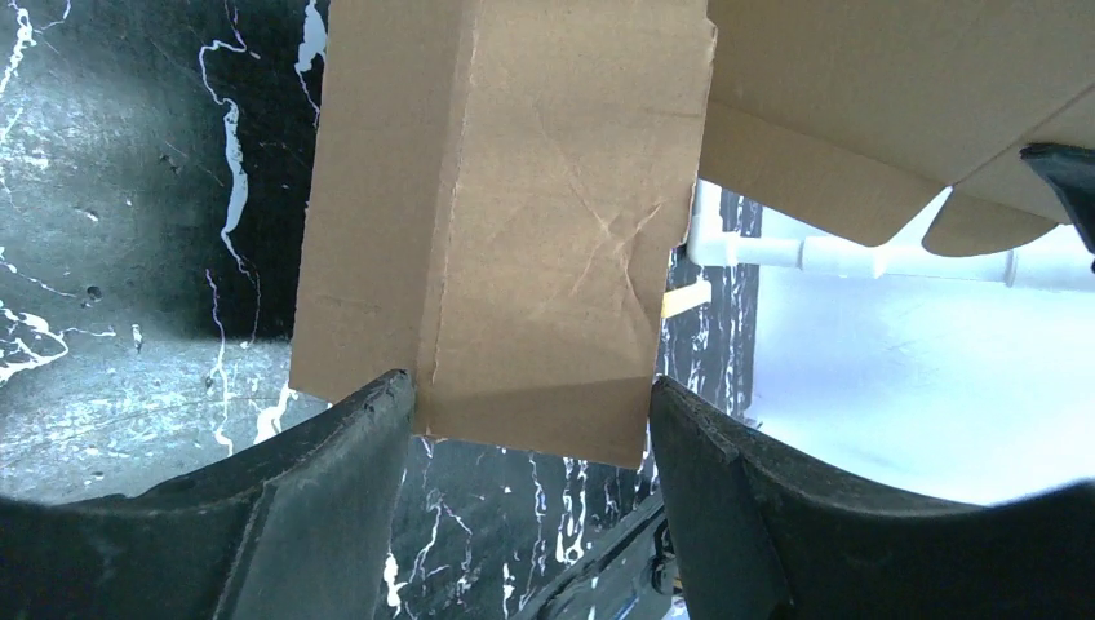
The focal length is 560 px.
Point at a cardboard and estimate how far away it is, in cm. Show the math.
Pixel: (508, 149)
Edges: (312, 192), (682, 235)
Apparent size = √((682 − 312)² + (235 − 192)²) = 372 px
Real size ≈ 10.3 cm
Depth = focal length × real size / apparent size = 560 × 10.3 / 372 = 15.5 cm
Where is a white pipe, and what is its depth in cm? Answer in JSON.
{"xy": [1047, 265], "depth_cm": 41.6}
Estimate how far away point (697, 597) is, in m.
0.103
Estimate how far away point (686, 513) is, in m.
0.110
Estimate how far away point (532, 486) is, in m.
0.391
